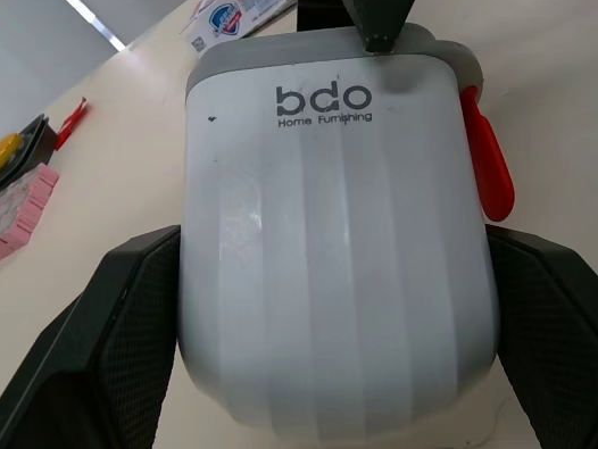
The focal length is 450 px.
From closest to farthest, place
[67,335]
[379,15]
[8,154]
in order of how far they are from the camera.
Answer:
[67,335] < [379,15] < [8,154]

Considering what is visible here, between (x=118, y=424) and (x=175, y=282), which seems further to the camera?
(x=175, y=282)

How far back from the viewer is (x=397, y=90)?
8.9 centimetres

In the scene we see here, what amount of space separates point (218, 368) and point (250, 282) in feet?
0.05

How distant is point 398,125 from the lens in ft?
0.28

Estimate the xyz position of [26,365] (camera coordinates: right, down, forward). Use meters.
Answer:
(-0.037, 0.019, 0.059)

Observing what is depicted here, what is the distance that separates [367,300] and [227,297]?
0.02 metres

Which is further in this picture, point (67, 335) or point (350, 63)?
point (350, 63)

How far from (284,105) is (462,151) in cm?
3.6

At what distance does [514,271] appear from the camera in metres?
0.08

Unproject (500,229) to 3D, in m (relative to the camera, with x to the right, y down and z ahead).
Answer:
(0.043, 0.001, 0.095)

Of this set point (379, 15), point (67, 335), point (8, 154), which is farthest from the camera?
point (8, 154)

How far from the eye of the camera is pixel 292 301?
7.4 cm

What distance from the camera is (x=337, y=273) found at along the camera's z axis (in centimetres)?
7.5

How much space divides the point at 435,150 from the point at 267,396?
0.176 feet

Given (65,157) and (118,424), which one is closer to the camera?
(118,424)

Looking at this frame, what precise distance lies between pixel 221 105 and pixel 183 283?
1.48 inches

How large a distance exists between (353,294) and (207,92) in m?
0.05

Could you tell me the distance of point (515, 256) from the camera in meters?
0.08

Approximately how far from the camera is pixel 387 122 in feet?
0.28

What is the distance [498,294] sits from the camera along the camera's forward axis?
0.09m

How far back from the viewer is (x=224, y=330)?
0.247 feet

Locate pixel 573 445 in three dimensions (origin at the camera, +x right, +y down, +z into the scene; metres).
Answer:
(0.040, 0.032, 0.066)
